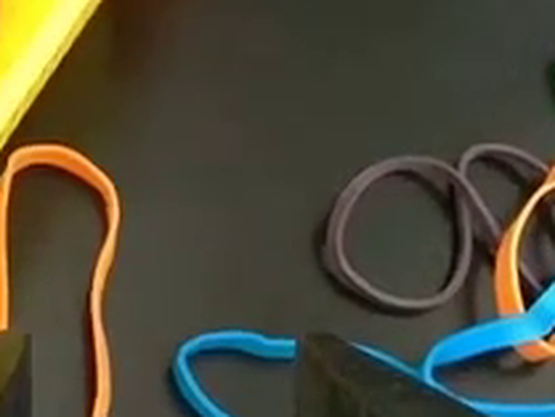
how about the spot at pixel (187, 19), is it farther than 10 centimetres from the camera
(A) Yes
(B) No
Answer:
A
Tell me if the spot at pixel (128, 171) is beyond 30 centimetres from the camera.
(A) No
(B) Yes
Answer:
A
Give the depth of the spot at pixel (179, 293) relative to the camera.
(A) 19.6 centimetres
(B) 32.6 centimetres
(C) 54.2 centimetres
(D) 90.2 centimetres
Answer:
A
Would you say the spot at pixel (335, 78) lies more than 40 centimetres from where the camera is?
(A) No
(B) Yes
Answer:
A
